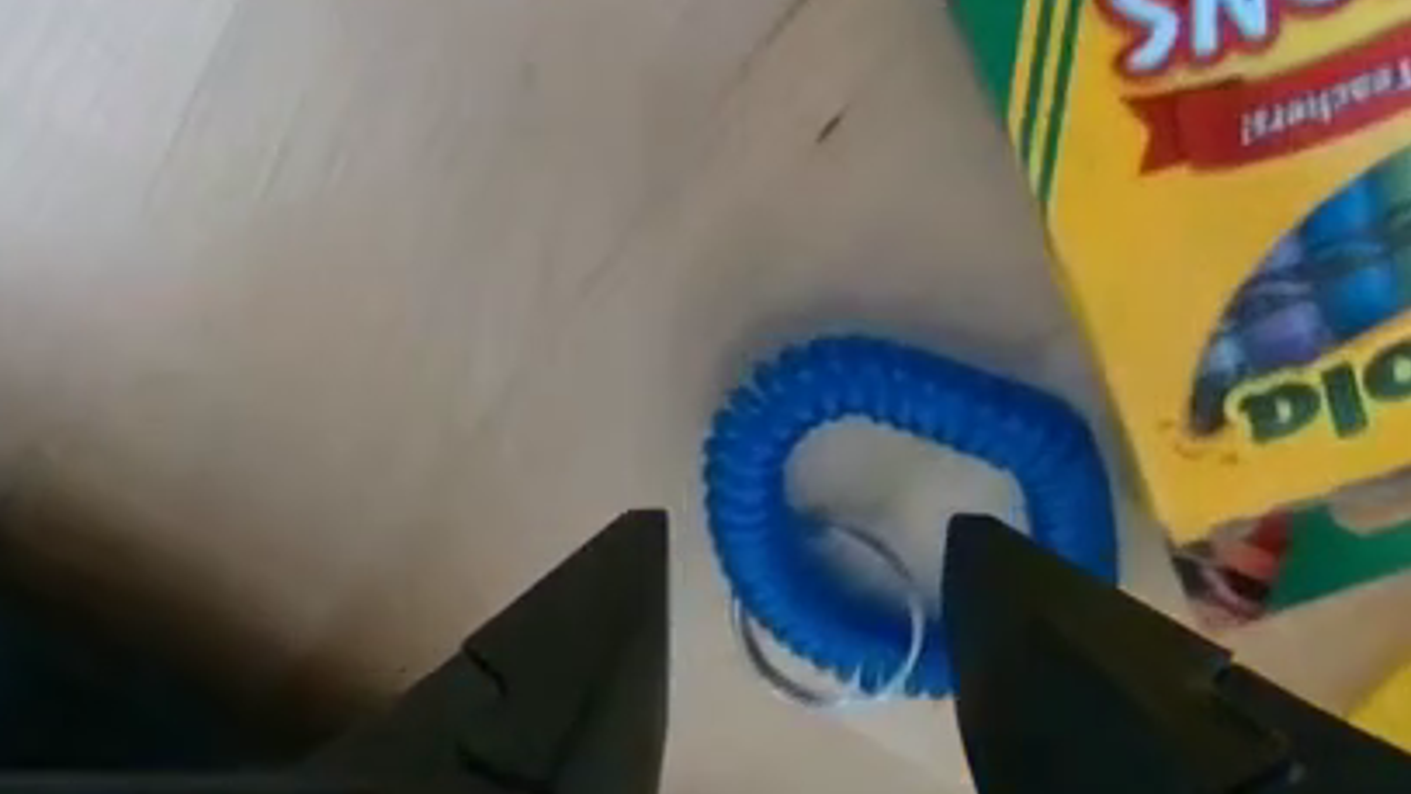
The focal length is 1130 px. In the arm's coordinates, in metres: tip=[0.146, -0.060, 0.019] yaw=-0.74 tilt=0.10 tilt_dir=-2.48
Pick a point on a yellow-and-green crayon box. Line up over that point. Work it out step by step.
Yellow-and-green crayon box: at (1409, 112)
Where the gripper would land: (785, 452)
Error right in the picture ≈ 0.055 m
Error up in the picture ≈ 0.041 m
Picture right, in the arm's axes = (cos(yaw), sin(yaw)) = (cos(-0.74), sin(-0.74)) = (0.738, -0.674)
Picture up, in the arm's axes = (-sin(yaw), cos(yaw)) = (0.674, 0.738)
Move = error right * picture right + error up * picture up = 0.055 * (0.738, -0.674) + 0.041 * (0.674, 0.738) = (0.068, -0.007) m
New position = tip + move = (0.146, -0.060) + (0.068, -0.007) = (0.214, -0.067) m
Length of the move = sqrt(0.068^2 + (-0.007)^2) = 0.068 m
Lined up before moving (within 0.02 m)? 0.068 >= 0.02, so no
